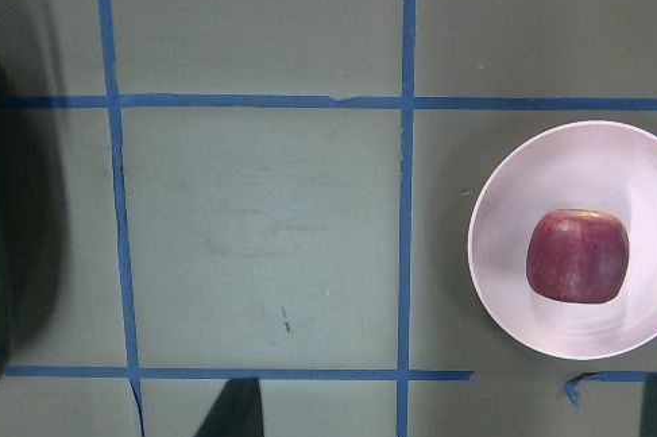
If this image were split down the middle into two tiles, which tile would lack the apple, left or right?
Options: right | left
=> left
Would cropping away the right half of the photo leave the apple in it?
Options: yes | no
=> no
